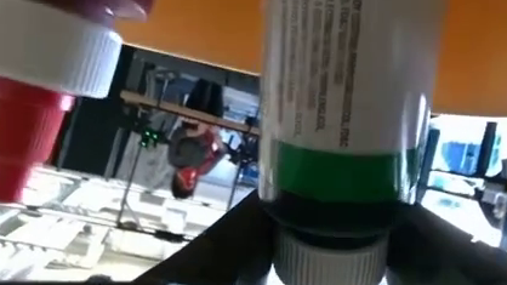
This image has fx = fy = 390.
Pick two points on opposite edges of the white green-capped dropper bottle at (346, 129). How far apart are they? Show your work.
Actual span ≈ 3.4 cm
Edge pixels: (261, 125), (426, 134)
Span in the image = √((426 − 261)² + (134 − 125)²) = 165 px
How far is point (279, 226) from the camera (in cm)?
8.7
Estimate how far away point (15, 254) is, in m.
2.68
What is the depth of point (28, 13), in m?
0.06
